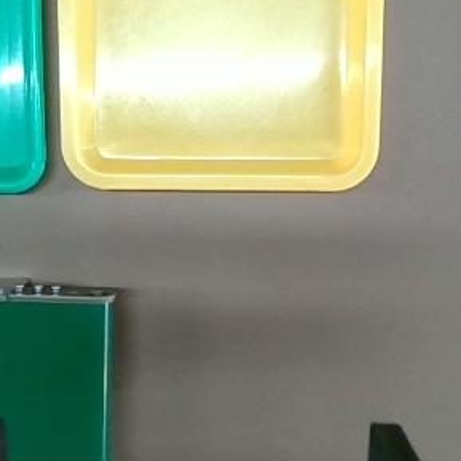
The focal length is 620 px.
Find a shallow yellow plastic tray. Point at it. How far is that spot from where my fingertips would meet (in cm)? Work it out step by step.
Where the fingertips would meet: at (193, 437), depth ≈ 16.4 cm
Shallow yellow plastic tray: at (219, 3), depth ≈ 52.4 cm
Forward = object depth - fingertip depth = 52.4 - 16.4 = 36.0 cm
Right of the fingertips ≈ -0.2 cm
Down from the fingertips ≈ -23.8 cm
Distance = √(forward² + right² + down²) = √(36.0² + (-0.2)² + (-23.8)²) = 43.2 cm
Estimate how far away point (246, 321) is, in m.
0.557
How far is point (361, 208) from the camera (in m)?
0.548
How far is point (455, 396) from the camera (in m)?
0.572
